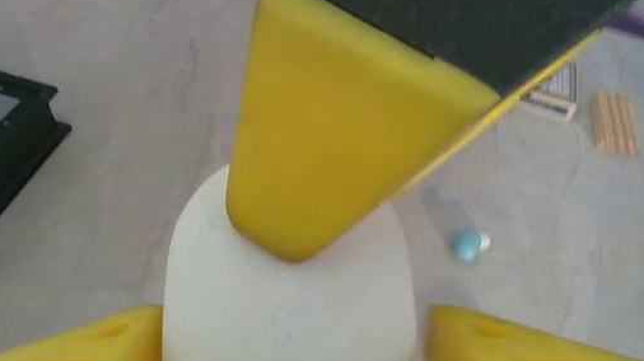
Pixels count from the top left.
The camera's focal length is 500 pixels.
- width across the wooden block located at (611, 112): 35 mm
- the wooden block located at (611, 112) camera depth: 420 mm
